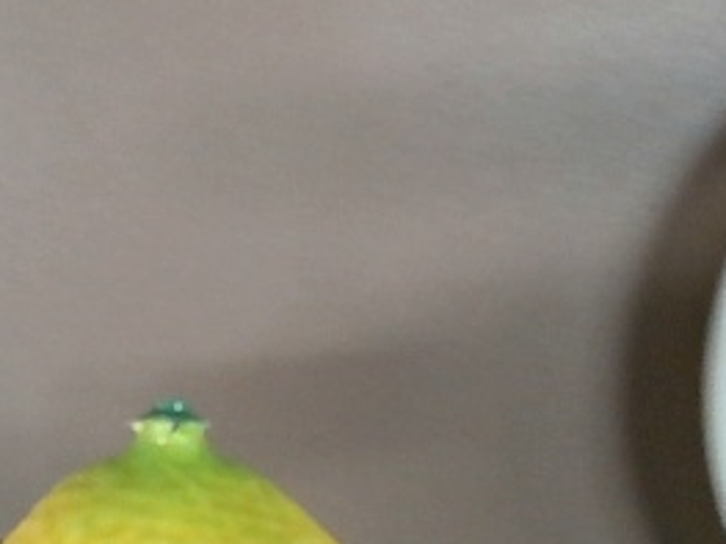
| the point at (296, 335) depth (from camera) (centimeters) | 27.9 |
| sensor-to-point at (351, 272) distance (centimeters) | 28.0 |
| closer one (the point at (418, 341), the point at (142, 473)) | point at (142, 473) |
| the point at (189, 73) z-depth (centimeters) | 26.7 |
| depth reading for the point at (175, 341) (centimeters) | 27.4 |
| Euclidean distance the point at (603, 202) to the point at (351, 272) (centimeters) | 6.9 |
